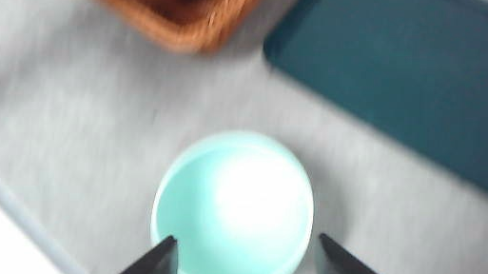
The planar move that aligns the end effector with the dark tray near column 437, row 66 is 165 millimetres right and 2 millimetres up.
The TCP must translate sideways to align with the teal bowl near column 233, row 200, by 10 millimetres left.
Projected onto the approach axis, the distance from the fingertips to the teal bowl comes to 226 millimetres.
